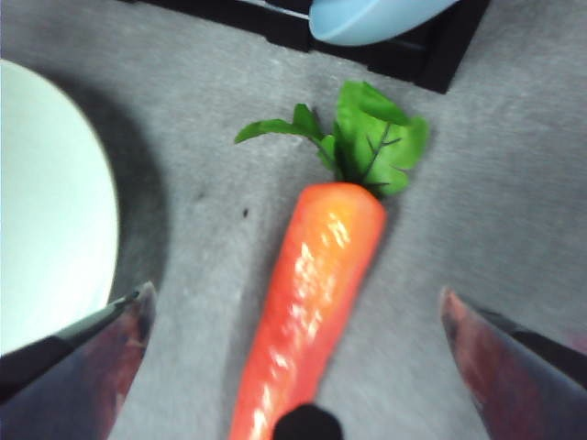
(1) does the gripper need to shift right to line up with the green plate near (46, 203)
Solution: No
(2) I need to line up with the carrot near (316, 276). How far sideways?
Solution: Right: 0.6 centimeters
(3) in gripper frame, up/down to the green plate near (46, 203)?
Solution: Up: 0.4 centimeters
